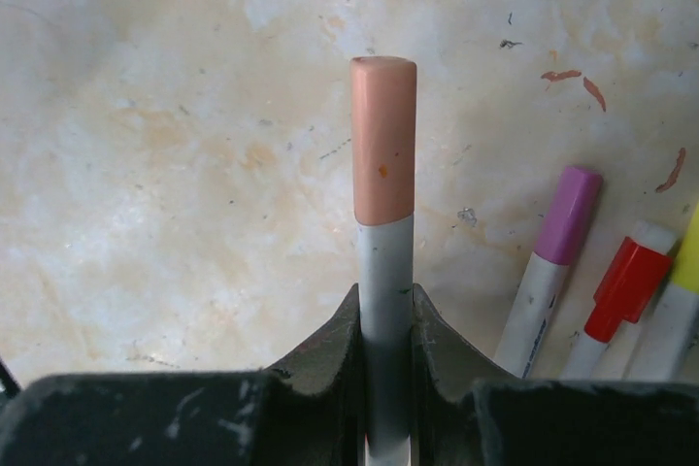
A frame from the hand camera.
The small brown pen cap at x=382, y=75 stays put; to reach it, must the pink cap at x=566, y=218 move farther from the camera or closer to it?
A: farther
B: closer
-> B
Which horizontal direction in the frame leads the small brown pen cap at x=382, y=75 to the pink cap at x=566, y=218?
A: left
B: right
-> B
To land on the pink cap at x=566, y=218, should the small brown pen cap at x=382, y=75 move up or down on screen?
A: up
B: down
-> B
